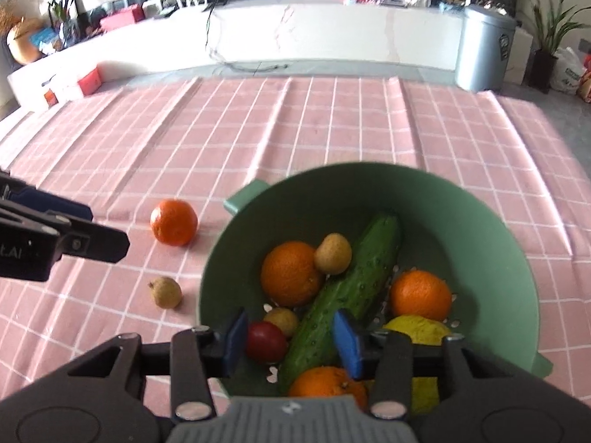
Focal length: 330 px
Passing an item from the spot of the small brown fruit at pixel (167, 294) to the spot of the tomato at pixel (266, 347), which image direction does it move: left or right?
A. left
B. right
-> B
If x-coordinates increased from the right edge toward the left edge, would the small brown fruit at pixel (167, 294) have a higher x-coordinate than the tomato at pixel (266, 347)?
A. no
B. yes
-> B
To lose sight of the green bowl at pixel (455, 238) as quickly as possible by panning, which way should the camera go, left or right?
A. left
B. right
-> A
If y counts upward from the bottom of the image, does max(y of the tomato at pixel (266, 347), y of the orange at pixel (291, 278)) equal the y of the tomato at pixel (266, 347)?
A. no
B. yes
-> A
